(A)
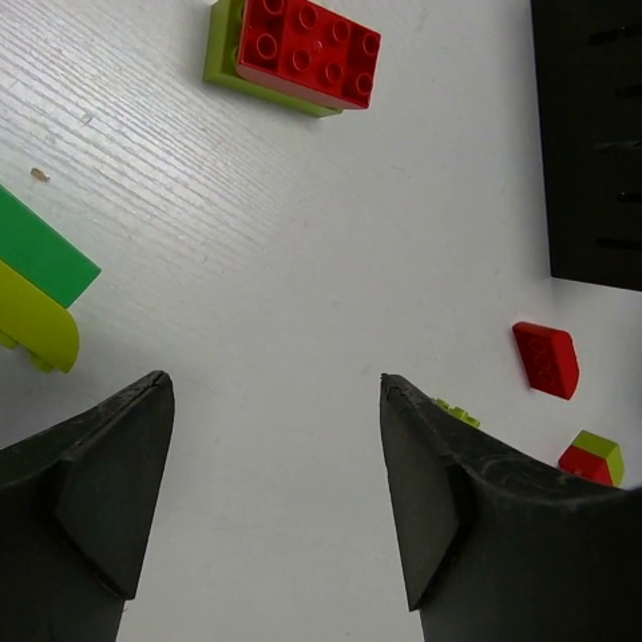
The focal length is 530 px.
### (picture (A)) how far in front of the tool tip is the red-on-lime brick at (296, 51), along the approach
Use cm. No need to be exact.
roughly 13 cm

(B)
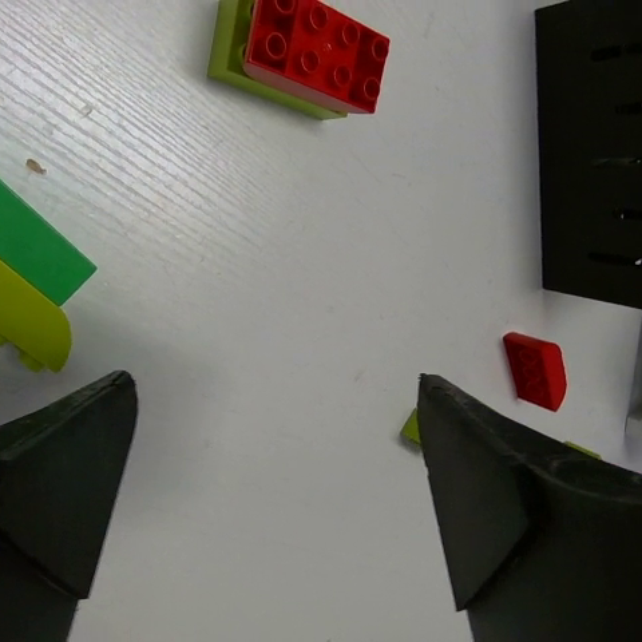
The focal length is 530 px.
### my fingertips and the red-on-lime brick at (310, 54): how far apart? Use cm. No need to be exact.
roughly 13 cm

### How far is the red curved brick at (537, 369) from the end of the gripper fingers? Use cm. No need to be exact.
roughly 29 cm

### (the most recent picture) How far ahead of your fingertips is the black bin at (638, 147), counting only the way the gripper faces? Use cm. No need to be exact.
roughly 19 cm

